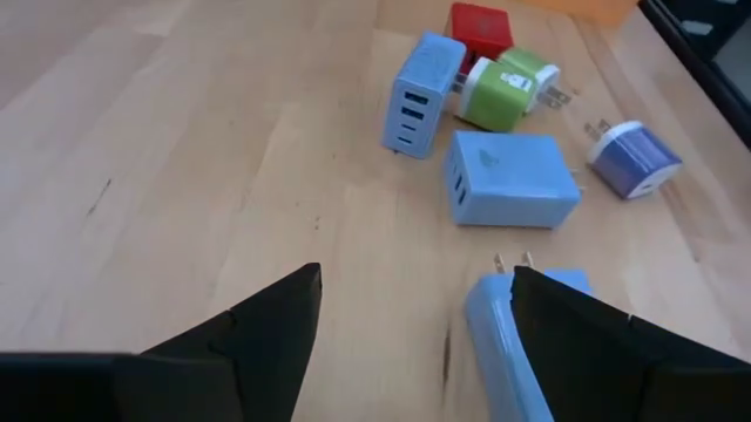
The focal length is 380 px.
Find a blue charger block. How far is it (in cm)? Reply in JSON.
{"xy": [424, 81], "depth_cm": 18.7}
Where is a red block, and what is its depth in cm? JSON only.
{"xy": [478, 27], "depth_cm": 27.0}
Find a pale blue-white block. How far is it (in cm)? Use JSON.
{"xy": [518, 403], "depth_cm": 12.2}
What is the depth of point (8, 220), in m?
0.163
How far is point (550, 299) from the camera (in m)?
0.084
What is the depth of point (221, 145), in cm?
20.6
